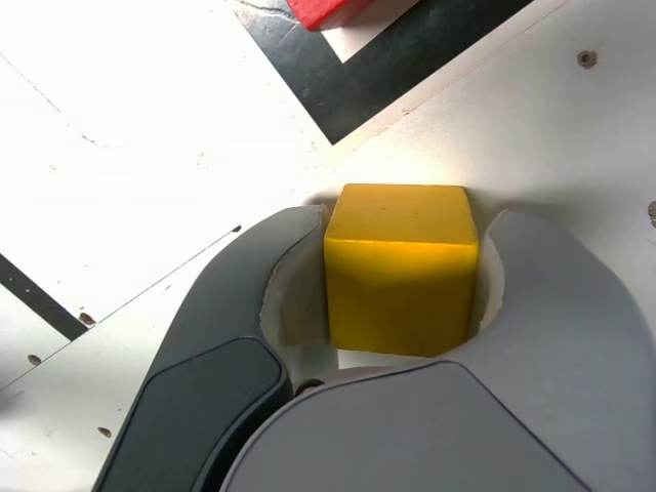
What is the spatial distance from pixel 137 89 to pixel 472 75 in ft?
0.363

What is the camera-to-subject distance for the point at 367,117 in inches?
5.03

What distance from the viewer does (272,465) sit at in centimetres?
5.2

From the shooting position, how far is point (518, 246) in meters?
0.089

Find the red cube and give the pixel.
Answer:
[333, 9]

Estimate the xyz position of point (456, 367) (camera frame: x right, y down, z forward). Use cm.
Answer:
(2.0, 1.9, 6.2)

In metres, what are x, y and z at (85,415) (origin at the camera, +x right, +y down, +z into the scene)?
(-0.156, 0.110, 0.258)

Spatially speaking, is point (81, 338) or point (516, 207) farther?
point (81, 338)

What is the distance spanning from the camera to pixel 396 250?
10.4 centimetres

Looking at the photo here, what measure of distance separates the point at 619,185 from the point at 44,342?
28.1cm

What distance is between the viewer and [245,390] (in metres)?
0.066

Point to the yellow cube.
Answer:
(401, 268)

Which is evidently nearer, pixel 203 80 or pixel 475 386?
pixel 475 386

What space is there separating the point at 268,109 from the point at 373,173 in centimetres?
4.1

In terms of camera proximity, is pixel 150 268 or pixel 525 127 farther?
pixel 150 268

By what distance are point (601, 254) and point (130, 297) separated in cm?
19.8

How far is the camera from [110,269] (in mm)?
185

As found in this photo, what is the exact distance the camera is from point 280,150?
0.139m

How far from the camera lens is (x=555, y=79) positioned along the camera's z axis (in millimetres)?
112
